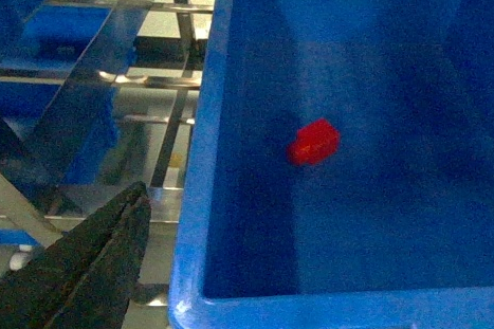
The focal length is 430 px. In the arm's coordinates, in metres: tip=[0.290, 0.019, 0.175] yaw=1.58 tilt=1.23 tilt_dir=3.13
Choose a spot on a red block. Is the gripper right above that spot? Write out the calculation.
Red block: at (313, 142)
Where the gripper would land: (293, 324)
Offset right in the picture: about 0.031 m
Offset up in the picture: about 0.219 m
Picture right, in the arm's axes = (cos(yaw), sin(yaw)) = (cos(1.58), sin(1.58)) = (-0.009, 1.000)
Picture up, in the arm's axes = (-sin(yaw), cos(yaw)) = (-1.000, -0.009)
Move = offset right * picture right + offset up * picture up = 0.031 * (-0.009, 1.000) + 0.219 * (-1.000, -0.009) = (-0.219, 0.029) m
New position = tip + move = (0.290, 0.019) + (-0.219, 0.029) = (0.071, 0.048) m
Distance to move = sqrt((-0.219)^2 + 0.029^2) = 0.221 m
Lined up (within 0.02 m)? 0.221 >= 0.02, so no
